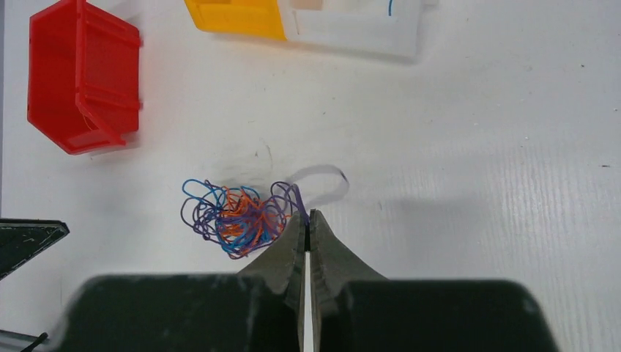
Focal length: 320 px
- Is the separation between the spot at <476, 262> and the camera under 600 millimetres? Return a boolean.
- True
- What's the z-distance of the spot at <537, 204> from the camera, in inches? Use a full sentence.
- From the lens, the spot at <537, 204> is about 8.9 inches away.
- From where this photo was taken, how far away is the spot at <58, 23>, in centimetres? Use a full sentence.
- The spot at <58, 23> has a depth from the camera of 41.4 centimetres.
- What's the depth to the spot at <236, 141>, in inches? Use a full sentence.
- Along the camera's viewing axis, the spot at <236, 141> is 13.9 inches out.
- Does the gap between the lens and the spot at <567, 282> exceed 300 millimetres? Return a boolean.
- False
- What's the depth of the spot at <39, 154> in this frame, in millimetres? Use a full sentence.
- Along the camera's viewing axis, the spot at <39, 154> is 543 millimetres out.
